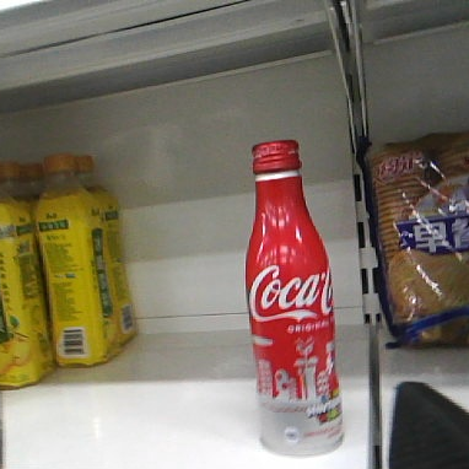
Jaw opening for the coke? Roughly is fine. Tell me briefly.
It's about 50 millimetres across.
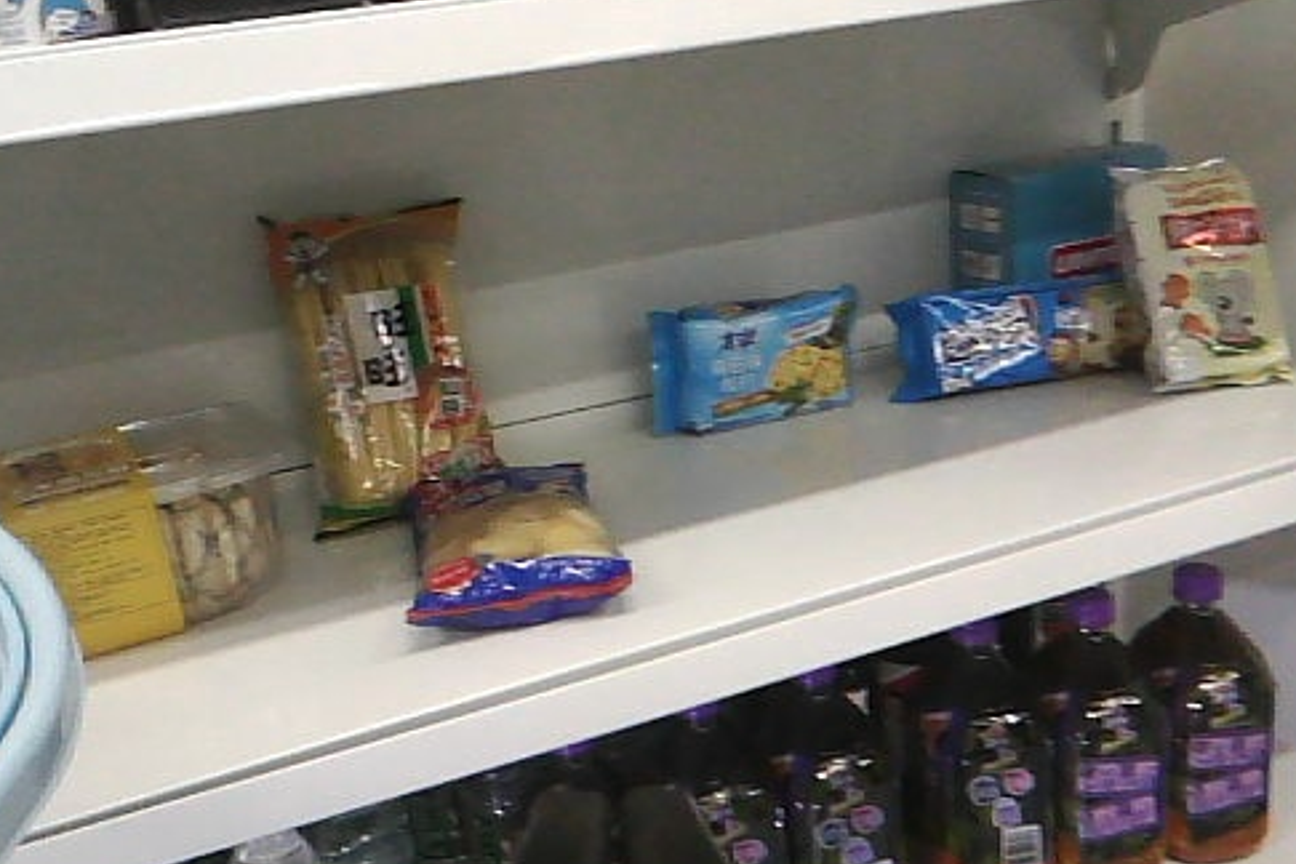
Jaw opening for the snack bag at (1201, 265)? Roughly is fine. Tell me briefly.
It's about 91 millimetres across.
